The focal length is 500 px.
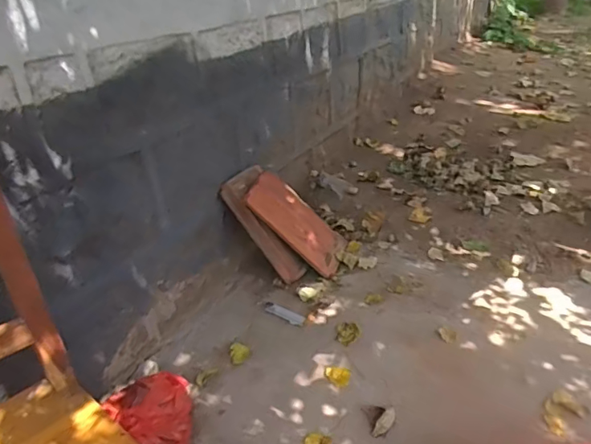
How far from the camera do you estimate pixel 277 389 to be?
112.2 centimetres

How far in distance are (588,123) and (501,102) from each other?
0.454m

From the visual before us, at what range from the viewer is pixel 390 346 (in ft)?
3.946

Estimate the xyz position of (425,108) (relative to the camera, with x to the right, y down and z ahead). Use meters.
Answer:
(0.672, -0.586, 2.572)

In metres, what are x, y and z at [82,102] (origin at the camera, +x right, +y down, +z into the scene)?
(-0.430, -0.241, 1.007)

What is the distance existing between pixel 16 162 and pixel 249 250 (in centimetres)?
77.8

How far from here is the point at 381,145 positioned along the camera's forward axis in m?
2.237

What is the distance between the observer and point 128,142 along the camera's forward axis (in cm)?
113.1

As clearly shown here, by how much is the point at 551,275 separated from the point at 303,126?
38.09 inches

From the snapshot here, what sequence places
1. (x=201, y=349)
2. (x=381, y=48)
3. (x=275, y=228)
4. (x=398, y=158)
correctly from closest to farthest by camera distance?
1. (x=201, y=349)
2. (x=275, y=228)
3. (x=398, y=158)
4. (x=381, y=48)

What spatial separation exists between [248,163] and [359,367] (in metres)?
0.731

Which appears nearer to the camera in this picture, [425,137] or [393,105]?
[425,137]

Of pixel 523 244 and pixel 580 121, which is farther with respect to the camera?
pixel 580 121

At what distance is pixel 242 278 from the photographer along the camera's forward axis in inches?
60.14

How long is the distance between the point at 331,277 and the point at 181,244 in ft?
1.445

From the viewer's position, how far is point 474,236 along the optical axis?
155.6 cm

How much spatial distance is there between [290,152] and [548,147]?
3.597 ft

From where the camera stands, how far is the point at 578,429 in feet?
3.109

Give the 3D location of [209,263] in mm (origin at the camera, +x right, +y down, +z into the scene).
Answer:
(-248, 120, 1447)

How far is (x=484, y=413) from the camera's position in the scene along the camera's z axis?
1008mm

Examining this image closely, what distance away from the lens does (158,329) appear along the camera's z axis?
128.3 cm

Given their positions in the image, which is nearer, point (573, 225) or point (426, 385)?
point (426, 385)

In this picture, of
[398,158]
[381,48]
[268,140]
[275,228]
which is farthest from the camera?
[381,48]
